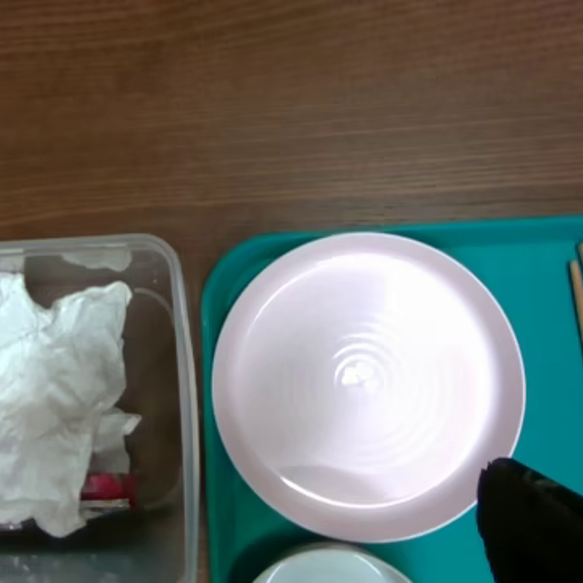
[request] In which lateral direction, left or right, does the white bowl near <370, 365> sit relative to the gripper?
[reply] right
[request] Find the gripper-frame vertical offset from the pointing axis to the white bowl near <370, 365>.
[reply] down: 12 centimetres
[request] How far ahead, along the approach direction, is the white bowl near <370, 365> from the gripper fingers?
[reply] 21 centimetres
